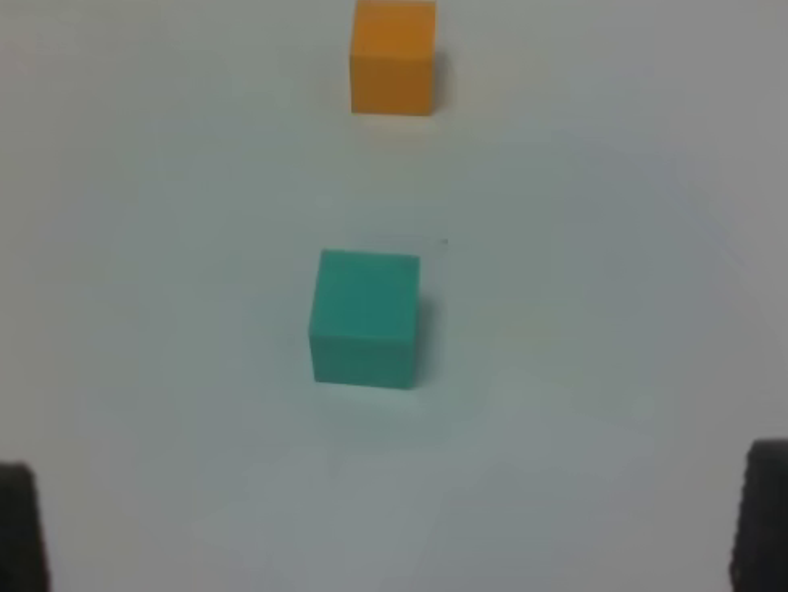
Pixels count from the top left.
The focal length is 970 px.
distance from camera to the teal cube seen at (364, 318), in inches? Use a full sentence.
The distance between the lens and the teal cube seen at (364, 318) is 14.6 inches.
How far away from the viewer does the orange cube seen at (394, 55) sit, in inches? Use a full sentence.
Judging by eye, the orange cube seen at (394, 55) is 17.9 inches from the camera.
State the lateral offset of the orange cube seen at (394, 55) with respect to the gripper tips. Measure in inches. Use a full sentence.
Compared with the fingertips, the orange cube seen at (394, 55) sits off to the side by 0.8 inches right.
